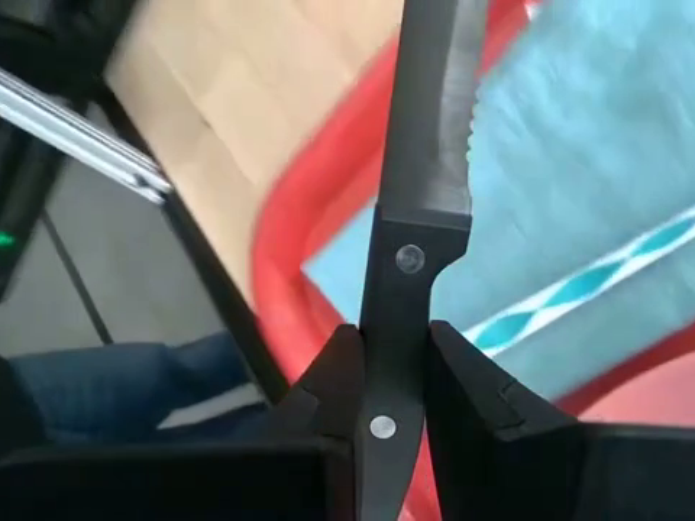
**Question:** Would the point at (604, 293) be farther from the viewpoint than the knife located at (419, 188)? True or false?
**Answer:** True

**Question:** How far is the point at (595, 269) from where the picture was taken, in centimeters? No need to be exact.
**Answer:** 17cm

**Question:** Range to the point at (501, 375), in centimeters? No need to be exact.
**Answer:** 8cm

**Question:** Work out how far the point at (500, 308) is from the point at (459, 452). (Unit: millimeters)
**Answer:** 126mm

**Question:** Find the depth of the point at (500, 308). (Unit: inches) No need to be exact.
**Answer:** 8in

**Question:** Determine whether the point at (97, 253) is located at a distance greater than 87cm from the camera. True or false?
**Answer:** True

